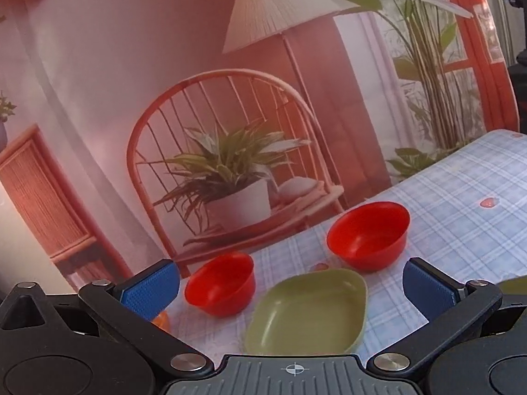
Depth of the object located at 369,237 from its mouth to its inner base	4 centimeters
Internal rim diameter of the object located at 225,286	10 centimeters
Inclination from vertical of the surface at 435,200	90°
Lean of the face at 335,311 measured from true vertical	87°
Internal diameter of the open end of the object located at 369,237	11 centimeters
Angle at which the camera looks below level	23°
